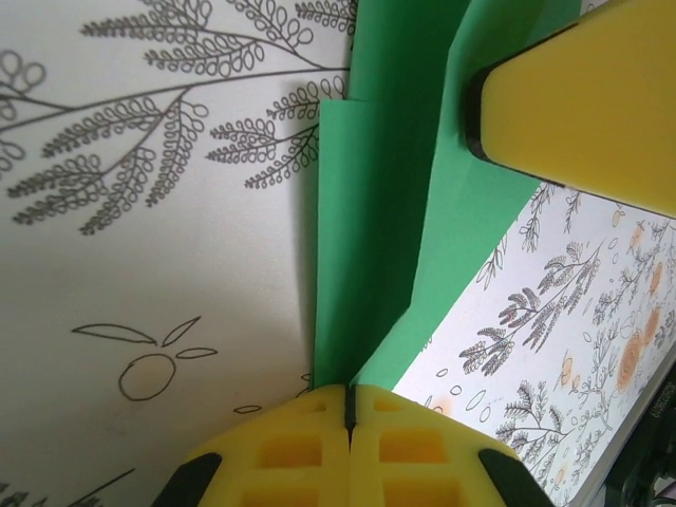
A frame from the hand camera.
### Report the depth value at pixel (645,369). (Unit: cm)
Roughly 29.4 cm.

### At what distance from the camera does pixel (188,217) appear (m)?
Roughly 0.066 m.

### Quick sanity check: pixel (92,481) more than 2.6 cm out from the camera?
Yes.

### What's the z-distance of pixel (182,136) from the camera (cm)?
Roughly 6.3 cm.

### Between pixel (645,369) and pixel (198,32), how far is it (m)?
Roughly 0.355 m.

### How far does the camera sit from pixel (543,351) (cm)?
Roughly 16.7 cm.

